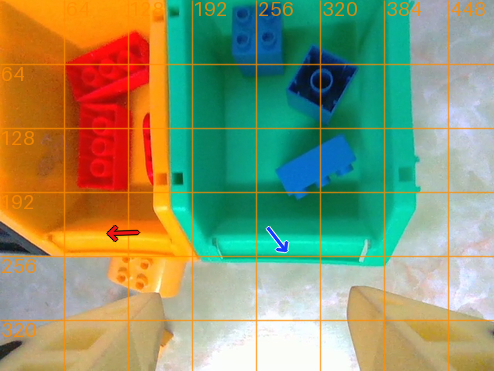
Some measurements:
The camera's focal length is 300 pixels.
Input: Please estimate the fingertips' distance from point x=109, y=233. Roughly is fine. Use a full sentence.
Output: Point x=109, y=233 lies roughly 0.15 m from the fingertips.
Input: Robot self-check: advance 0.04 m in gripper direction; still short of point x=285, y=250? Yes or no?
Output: yes
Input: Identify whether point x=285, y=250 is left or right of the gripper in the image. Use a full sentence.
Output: Relative to the gripper, point x=285, y=250 is on the right.
